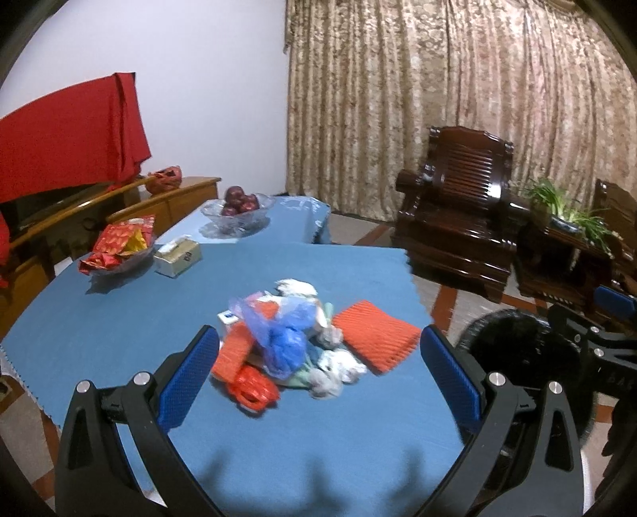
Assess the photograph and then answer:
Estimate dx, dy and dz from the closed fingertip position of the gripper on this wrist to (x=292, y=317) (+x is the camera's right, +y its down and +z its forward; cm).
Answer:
(-3.8, 4.1, 19.8)

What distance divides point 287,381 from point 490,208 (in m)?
1.846

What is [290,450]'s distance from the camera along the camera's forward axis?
0.230m

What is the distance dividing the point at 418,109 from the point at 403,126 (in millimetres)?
232

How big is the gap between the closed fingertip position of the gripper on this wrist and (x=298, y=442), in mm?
220

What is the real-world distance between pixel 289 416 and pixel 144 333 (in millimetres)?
336

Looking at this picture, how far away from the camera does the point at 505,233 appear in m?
1.110

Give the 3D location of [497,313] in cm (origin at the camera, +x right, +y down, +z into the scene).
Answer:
(34.7, 10.3, 38.4)

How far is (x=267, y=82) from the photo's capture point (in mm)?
2005

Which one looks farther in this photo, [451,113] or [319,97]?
[319,97]

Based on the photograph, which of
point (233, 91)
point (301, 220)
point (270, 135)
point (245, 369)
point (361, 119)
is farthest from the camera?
point (270, 135)

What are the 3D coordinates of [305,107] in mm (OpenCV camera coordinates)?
(-159, -1659, 2269)

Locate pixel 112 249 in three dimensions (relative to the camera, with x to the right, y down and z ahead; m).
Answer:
(-0.610, -0.034, 0.527)

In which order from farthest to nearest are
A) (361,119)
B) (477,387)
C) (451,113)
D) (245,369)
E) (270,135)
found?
(270,135) > (361,119) > (451,113) > (245,369) > (477,387)

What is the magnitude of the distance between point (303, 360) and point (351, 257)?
14.67 inches

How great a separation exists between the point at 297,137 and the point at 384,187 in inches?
43.86

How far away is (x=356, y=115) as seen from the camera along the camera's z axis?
2.048m

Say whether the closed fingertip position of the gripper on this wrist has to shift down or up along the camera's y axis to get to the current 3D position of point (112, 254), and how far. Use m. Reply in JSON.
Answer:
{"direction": "up", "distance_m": 0.055}

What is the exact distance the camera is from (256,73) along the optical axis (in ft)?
6.047

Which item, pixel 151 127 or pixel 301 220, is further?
pixel 151 127

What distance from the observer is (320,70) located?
78.15 inches

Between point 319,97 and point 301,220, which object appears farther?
point 319,97

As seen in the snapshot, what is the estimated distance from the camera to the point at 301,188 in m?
2.695

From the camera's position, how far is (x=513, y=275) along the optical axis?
4.747 ft

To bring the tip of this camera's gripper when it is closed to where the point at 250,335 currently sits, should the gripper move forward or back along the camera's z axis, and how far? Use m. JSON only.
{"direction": "forward", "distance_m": 0.181}

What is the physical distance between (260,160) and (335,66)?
1281mm

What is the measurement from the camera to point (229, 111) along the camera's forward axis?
1.800m
